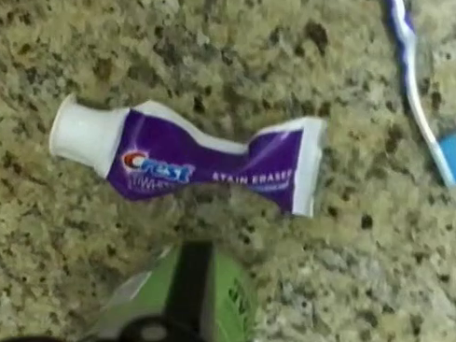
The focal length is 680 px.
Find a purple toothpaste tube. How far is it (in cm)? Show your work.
Location: (140, 143)
Edges: (48, 141), (318, 168)
Span in the image = sqrt((318 - 48)^2 + (168 - 141)^2) = 271 px
True span ≈ 12.7 cm
Distance = focal length * true span / span in the image = 680 * 12.7 / 271 = 31.9 cm
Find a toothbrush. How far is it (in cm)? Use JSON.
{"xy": [450, 150], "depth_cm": 30.8}
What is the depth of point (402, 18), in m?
0.293
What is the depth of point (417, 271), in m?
0.342
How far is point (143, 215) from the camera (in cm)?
36.0
